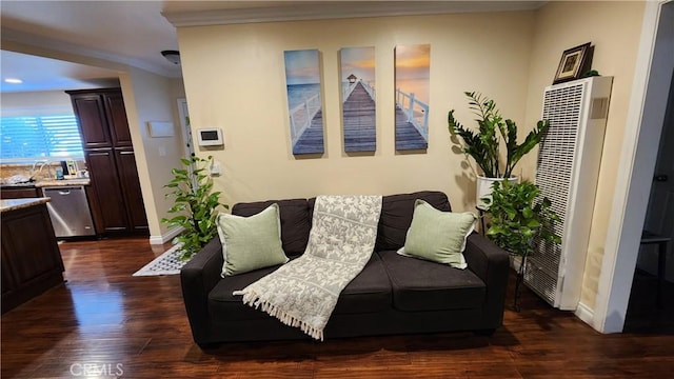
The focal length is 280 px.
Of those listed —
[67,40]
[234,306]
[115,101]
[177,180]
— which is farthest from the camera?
[115,101]

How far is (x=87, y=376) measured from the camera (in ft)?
5.93

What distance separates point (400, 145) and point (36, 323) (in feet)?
11.4

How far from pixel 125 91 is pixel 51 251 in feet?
6.81

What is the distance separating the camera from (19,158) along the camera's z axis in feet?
15.8

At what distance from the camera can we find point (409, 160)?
2646mm

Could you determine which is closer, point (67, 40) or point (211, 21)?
point (211, 21)

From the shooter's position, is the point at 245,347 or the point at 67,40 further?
the point at 67,40

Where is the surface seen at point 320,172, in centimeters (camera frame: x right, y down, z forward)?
(-16, -17, 268)

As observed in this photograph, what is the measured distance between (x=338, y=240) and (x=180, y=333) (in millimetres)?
1392

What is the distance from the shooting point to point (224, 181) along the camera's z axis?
8.86 ft

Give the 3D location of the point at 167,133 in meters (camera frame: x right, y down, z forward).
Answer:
(-2.60, -0.87, 4.34)

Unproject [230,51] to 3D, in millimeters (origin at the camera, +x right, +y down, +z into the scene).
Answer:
(-932, -1207, 2459)

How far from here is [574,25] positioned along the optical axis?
6.70 ft

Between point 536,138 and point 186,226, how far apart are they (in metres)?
2.91

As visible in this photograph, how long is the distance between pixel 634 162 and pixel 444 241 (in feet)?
3.88

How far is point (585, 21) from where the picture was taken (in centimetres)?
195

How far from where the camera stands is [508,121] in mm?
2252

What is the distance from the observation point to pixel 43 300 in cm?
274

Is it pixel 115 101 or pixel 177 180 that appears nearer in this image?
pixel 177 180

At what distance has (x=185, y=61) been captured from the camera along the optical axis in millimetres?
2471

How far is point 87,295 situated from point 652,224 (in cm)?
541

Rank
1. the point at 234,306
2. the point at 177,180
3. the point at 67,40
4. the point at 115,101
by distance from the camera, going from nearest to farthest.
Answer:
the point at 234,306
the point at 177,180
the point at 67,40
the point at 115,101
